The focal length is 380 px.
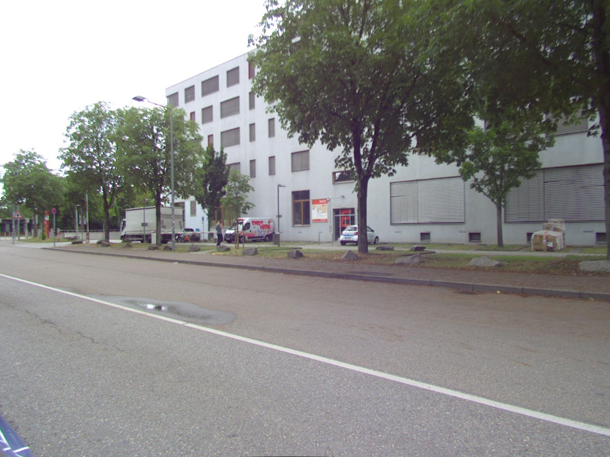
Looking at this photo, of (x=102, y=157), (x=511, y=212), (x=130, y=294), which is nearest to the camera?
(x=130, y=294)

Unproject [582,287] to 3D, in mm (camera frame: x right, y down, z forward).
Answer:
(5728, 1194, 8068)

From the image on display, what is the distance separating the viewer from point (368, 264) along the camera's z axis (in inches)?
529

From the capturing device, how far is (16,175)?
42785 mm

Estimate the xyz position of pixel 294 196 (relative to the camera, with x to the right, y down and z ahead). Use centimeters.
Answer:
(-104, -314, 3882)

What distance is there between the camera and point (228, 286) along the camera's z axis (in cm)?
997

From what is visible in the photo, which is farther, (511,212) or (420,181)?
(420,181)

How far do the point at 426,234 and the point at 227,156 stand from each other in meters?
24.7

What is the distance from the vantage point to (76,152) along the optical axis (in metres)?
27.8

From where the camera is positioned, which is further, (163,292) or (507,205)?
(507,205)

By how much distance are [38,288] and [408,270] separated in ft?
34.6

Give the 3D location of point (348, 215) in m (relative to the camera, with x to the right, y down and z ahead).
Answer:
(4.31, -1.26, 37.85)

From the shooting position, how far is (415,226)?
30.3 m

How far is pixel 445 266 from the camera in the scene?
12035mm

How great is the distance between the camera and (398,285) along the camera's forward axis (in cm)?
989

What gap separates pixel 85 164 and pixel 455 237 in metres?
28.0

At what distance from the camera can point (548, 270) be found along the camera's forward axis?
10509mm

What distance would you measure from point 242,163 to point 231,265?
29.7 m

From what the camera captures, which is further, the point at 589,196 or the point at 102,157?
the point at 102,157

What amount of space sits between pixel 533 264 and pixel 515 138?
50.1 ft

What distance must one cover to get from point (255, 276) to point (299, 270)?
1.47 m

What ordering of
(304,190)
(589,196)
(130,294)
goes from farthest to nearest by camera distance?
(304,190), (589,196), (130,294)

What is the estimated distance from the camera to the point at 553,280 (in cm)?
906
